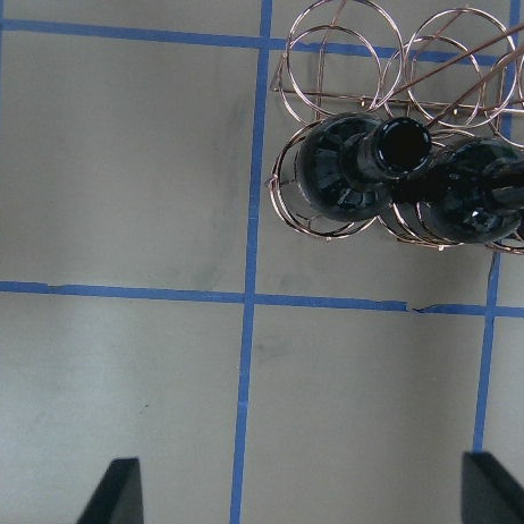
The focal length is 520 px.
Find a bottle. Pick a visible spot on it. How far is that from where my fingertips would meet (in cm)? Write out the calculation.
Where the fingertips would meet: at (298, 465), depth: about 16.0 cm
Bottle: at (353, 155), depth: about 31.5 cm
Ahead = object depth - fingertip depth = 31.5 - 16.0 = 15.5 cm
Right of the fingertips: about 4.3 cm
Down from the fingertips: about -12.8 cm
Distance = sqrt(ahead^2 + right^2 + down^2) = sqrt(15.5^2 + 4.3^2 + (-12.8)^2) = 20.6 cm
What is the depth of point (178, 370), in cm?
50.6
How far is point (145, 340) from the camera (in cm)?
50.2
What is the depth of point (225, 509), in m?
0.519
